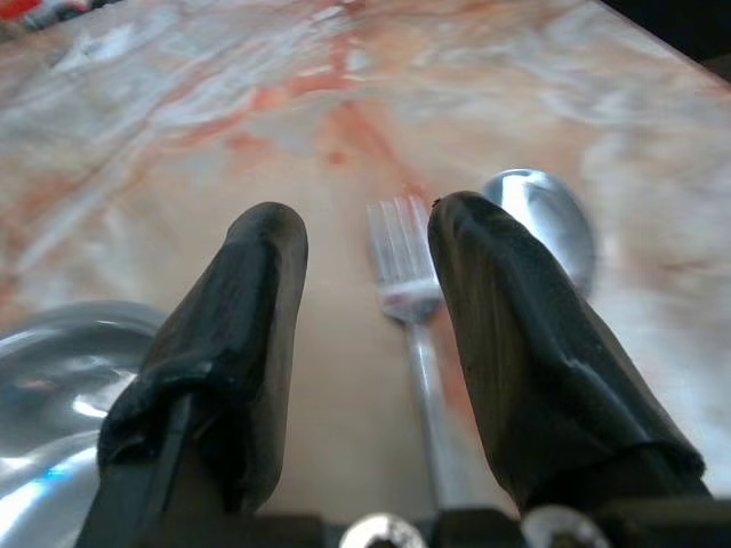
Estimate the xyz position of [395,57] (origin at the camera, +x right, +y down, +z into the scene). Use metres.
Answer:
(0.021, -0.139, 0.305)

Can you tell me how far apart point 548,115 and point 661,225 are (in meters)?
0.08

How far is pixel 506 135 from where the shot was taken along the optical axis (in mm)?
208

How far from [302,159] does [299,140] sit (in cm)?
2.1

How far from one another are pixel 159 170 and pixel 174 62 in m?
0.22

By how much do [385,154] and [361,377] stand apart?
4.87 inches

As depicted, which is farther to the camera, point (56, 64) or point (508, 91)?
point (56, 64)

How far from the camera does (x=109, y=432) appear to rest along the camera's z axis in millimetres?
64

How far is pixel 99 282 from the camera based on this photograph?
8.58 inches

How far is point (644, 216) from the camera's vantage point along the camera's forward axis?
155 millimetres

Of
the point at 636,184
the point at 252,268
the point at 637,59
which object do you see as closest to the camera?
the point at 252,268

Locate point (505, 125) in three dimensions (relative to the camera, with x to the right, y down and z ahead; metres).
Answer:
(0.066, -0.066, 0.215)

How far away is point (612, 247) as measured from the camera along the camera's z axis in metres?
0.15

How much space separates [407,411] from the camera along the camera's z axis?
12.7 cm

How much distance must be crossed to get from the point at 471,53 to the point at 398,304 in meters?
0.20

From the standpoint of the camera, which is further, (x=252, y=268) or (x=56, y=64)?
(x=56, y=64)

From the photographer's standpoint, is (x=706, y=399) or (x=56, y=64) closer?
(x=706, y=399)

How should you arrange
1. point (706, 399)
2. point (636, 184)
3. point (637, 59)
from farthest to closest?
point (637, 59), point (636, 184), point (706, 399)

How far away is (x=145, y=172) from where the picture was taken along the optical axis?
0.965 feet

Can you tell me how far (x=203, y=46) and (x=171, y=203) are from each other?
0.29 m

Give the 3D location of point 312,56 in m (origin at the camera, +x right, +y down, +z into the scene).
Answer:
(-0.040, -0.162, 0.355)

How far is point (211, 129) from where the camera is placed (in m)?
0.31

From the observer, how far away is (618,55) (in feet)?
0.76
